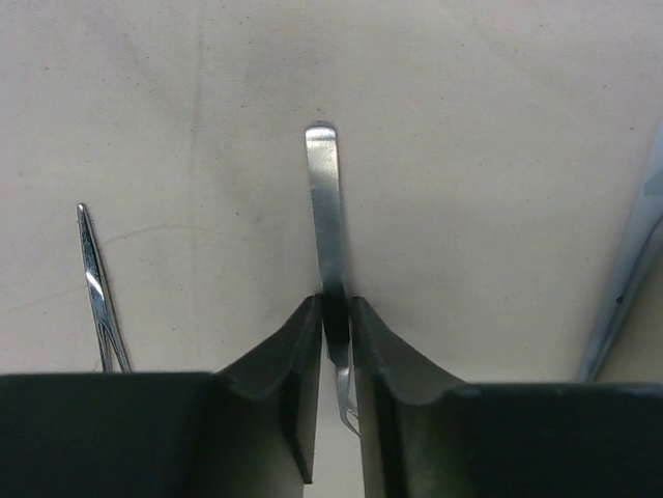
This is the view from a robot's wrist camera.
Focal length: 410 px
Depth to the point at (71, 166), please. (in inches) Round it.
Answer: 5 in
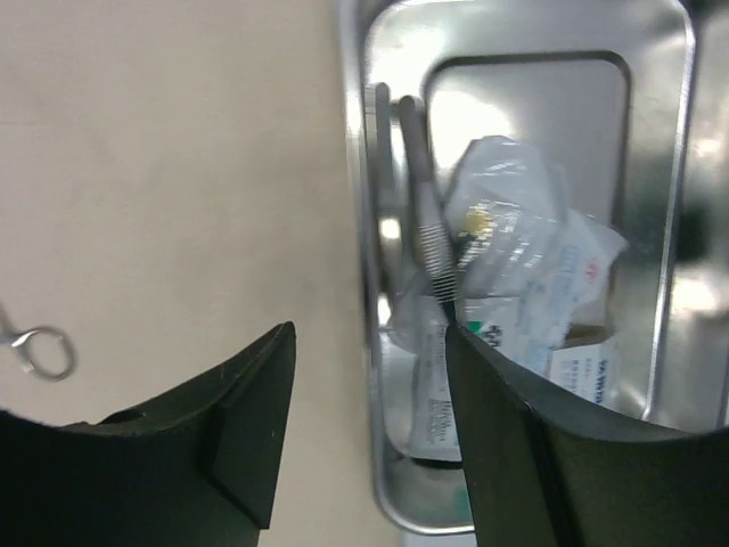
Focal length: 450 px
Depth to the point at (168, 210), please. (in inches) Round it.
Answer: 8 in
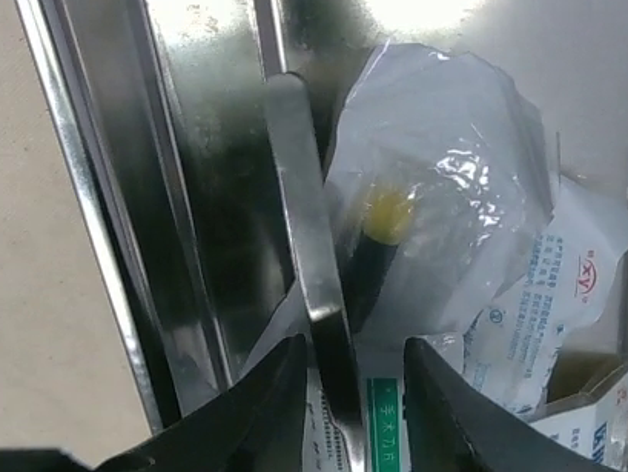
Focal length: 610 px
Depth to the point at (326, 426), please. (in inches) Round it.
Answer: 6 in
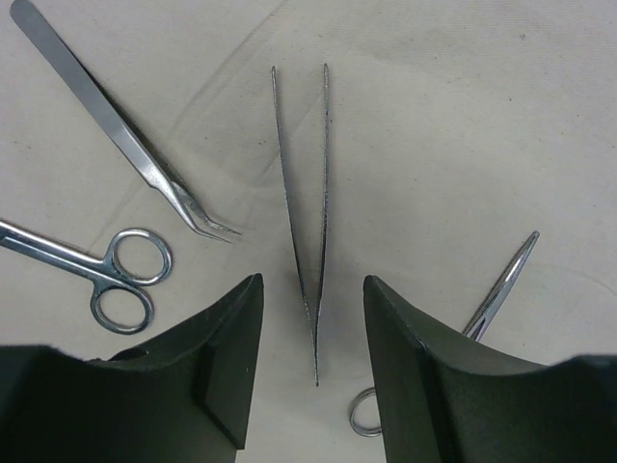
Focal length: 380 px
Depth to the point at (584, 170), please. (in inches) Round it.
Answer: 6 in
